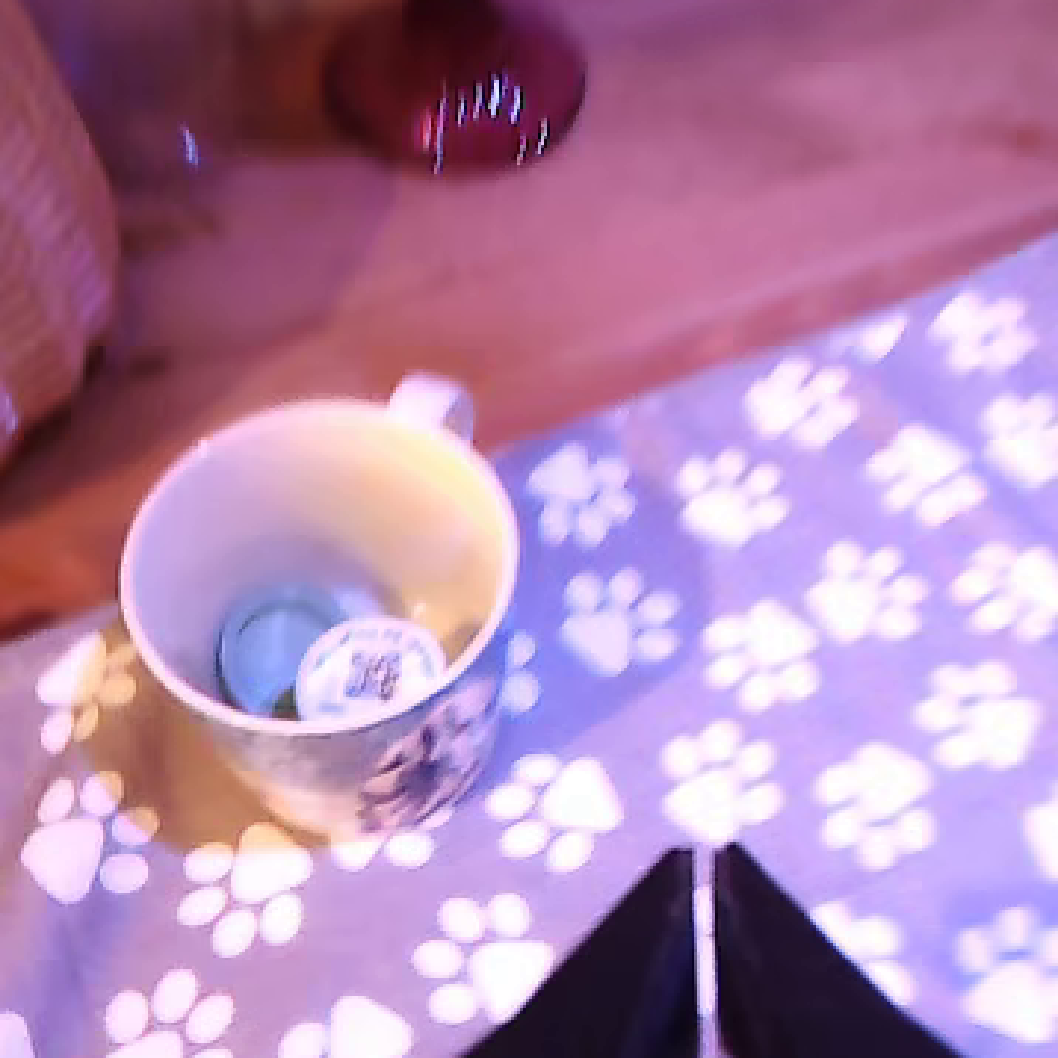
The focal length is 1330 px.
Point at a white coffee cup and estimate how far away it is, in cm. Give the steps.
Position in the image: (314, 486)
Endpoints: (257, 413), (420, 816)
Size in the image = sqrt((420 - 257)^2 + (816 - 413)^2) = 435 px
Real size: about 11.1 cm
Distance = focal length * real size / size in the image = 1330 * 11.1 / 435 = 33.9 cm
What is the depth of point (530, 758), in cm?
37.2
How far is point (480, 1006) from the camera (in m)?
0.335
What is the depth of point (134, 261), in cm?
46.3
